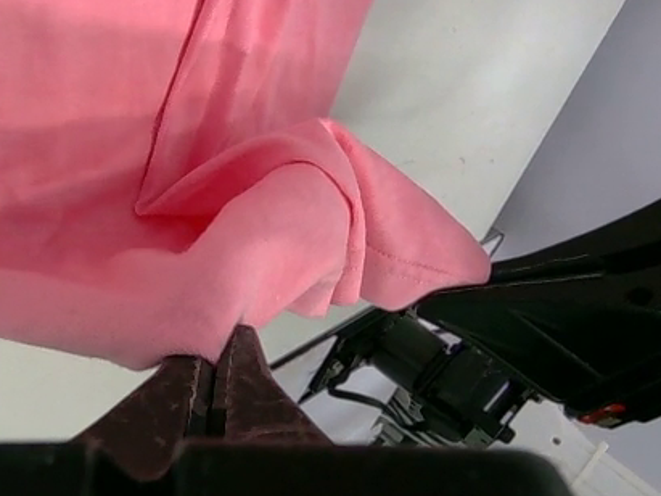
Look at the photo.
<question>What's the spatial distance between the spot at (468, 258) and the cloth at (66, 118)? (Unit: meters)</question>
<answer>Somewhere around 0.157 m.</answer>
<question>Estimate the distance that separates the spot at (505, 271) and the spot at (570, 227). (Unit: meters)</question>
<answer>About 0.578 m apart.</answer>
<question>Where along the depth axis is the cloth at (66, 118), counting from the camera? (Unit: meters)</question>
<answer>The cloth at (66, 118) sits about 0.182 m away.</answer>
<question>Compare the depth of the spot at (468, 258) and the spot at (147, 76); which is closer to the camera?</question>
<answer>Pretty sure it's the spot at (147, 76).</answer>
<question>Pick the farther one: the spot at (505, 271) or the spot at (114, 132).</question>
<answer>The spot at (505, 271) is further.</answer>
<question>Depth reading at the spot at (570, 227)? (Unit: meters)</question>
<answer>It's roughly 0.800 m from the lens.</answer>
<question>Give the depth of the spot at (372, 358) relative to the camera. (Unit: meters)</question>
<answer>The depth is 0.614 m.</answer>
